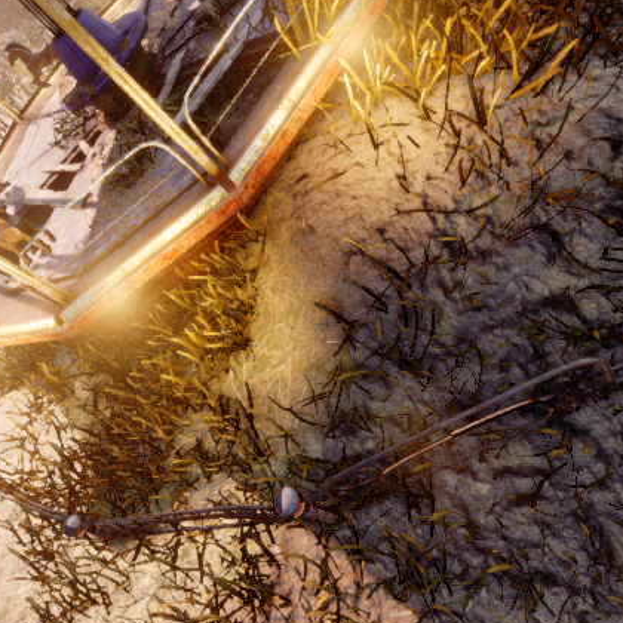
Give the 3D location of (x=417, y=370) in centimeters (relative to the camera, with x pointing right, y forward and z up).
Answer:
(60, 284, -34)

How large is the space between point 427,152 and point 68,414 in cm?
454

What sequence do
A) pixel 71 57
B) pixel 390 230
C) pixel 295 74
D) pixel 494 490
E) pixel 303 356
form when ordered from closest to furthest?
pixel 494 490 < pixel 390 230 < pixel 303 356 < pixel 295 74 < pixel 71 57

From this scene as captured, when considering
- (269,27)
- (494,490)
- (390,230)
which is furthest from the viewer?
(269,27)

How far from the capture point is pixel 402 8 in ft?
16.4

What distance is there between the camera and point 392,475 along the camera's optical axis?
125 inches

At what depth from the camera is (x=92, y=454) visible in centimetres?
471

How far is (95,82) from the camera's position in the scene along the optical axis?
18.4ft

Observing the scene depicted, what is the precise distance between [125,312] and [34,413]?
6.95ft

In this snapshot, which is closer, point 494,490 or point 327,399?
point 494,490

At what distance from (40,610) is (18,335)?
2.51 meters

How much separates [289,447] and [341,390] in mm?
679

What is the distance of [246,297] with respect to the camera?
4.37m

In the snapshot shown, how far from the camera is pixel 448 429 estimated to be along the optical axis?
10.1 feet

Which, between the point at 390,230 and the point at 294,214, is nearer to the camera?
the point at 390,230

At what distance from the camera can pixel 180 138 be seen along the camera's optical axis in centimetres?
355

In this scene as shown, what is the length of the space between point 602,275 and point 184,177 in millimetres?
3451

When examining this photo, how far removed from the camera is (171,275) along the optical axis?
4686mm

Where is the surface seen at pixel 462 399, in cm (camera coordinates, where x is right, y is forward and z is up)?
(93, 308, -55)

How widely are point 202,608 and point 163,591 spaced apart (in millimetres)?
419

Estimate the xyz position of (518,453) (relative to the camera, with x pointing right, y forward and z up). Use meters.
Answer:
(1.19, 2.90, -0.82)

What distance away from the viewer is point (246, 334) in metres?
3.87

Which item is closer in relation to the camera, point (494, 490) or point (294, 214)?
point (494, 490)
